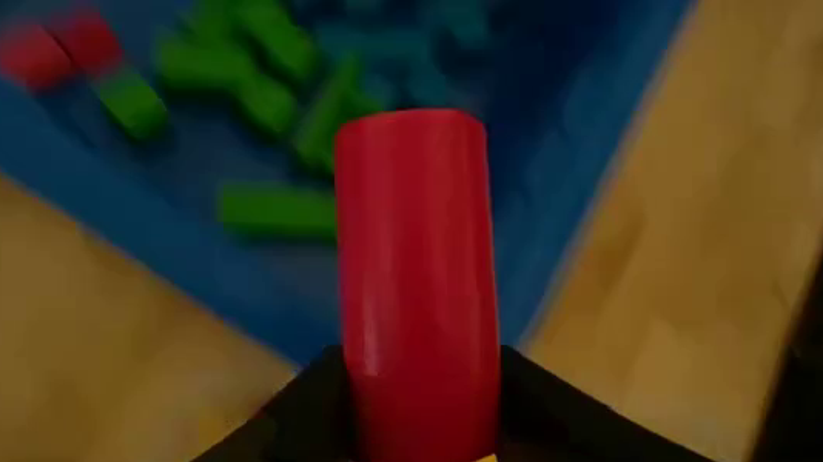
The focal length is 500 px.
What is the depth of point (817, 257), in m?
0.447
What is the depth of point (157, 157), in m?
0.336
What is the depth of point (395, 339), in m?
0.085
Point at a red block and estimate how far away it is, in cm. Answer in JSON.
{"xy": [85, 36], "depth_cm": 32.6}
